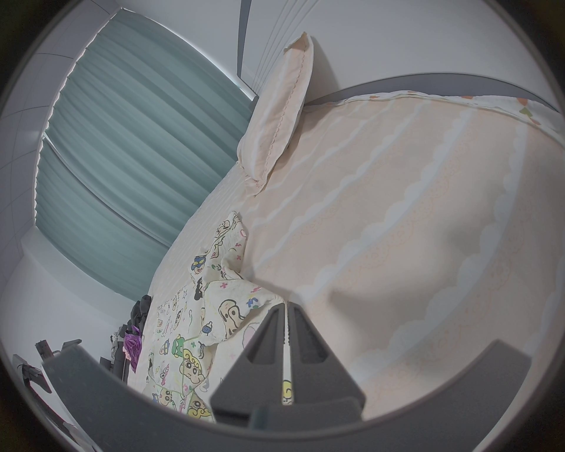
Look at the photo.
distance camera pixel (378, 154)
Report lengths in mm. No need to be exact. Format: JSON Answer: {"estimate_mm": 156}
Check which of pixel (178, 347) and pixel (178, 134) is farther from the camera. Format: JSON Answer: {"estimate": "pixel (178, 134)"}
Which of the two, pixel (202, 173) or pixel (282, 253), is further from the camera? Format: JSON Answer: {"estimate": "pixel (202, 173)"}
